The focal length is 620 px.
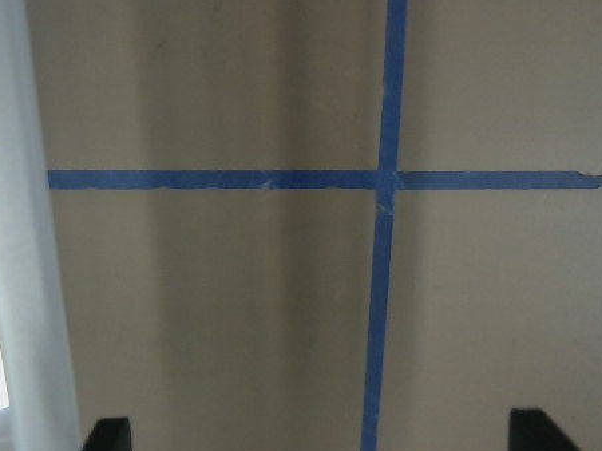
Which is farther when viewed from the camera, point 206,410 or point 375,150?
point 206,410

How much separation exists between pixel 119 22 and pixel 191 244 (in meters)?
0.115

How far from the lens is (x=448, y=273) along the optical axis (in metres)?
0.344

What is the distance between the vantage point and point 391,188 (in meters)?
0.325

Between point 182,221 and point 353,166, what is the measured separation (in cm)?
9.2

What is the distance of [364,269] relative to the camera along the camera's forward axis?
33.8 cm

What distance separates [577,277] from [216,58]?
0.229 m

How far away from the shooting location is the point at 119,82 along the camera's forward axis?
11.56 inches

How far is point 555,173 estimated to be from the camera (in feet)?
1.093

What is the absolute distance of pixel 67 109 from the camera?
0.966ft

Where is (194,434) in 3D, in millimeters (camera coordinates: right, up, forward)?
(-61, -119, 358)

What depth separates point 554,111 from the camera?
1.058 ft

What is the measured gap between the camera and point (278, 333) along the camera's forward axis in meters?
0.344

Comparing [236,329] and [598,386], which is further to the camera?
[598,386]

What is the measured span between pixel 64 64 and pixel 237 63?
0.082m

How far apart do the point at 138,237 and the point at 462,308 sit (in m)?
0.181

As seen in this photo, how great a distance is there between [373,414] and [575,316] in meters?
0.127

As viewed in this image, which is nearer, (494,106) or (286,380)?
(494,106)

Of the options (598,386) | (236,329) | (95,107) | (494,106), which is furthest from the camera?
(598,386)

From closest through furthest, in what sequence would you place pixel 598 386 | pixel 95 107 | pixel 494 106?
pixel 95 107 < pixel 494 106 < pixel 598 386

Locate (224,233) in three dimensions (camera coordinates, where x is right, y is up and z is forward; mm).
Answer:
(-40, -4, 323)

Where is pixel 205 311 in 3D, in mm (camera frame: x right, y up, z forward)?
(-52, -46, 335)

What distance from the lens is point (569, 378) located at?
373mm
